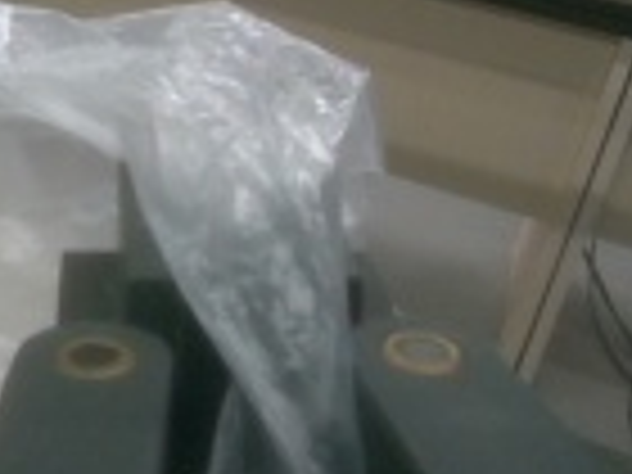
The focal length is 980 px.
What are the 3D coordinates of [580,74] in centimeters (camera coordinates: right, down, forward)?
(41.1, -26.3, 166.0)

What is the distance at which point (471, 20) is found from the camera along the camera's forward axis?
165.9 centimetres

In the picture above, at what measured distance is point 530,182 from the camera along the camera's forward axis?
1767mm

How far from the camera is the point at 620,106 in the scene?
1.647 m

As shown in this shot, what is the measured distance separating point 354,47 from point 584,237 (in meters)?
0.494

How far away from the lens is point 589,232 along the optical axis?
1.762 metres

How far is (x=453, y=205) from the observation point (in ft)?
8.533

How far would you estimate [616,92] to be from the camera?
1.643 m

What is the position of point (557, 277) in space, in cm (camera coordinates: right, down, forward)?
(40.3, 6.4, 182.5)

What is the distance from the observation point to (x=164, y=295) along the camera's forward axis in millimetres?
90

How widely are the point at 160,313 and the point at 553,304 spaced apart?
1.799 metres

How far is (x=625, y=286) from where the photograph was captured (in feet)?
6.908

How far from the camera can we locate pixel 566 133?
171.0 centimetres

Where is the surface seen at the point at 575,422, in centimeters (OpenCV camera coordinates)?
(44.0, 31.9, 189.4)
